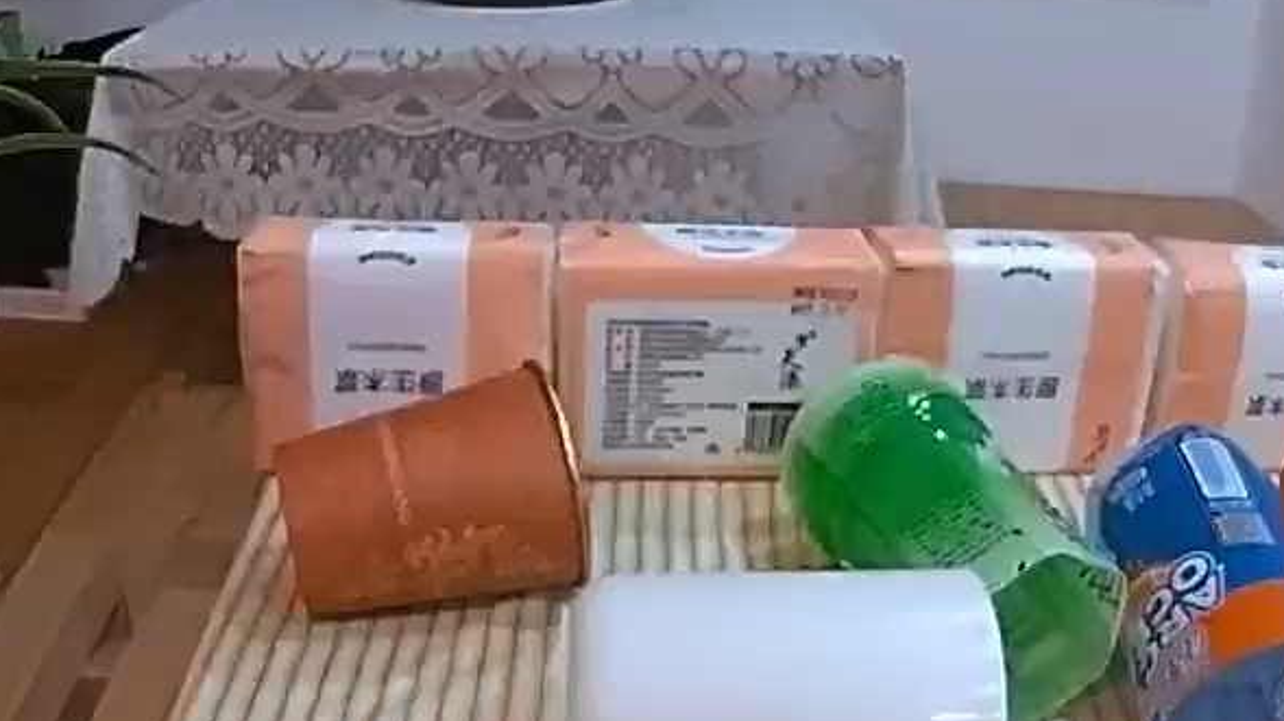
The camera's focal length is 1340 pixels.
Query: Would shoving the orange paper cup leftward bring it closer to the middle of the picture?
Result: no
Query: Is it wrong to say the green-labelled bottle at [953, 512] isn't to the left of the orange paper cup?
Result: no
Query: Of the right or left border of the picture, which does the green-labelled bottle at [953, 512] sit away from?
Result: left
